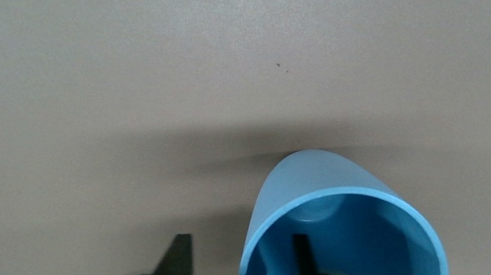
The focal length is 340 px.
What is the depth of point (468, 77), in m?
0.214
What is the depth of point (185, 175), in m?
0.226
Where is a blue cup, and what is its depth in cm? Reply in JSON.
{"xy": [370, 239], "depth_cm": 18.7}
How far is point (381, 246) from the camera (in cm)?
17.5
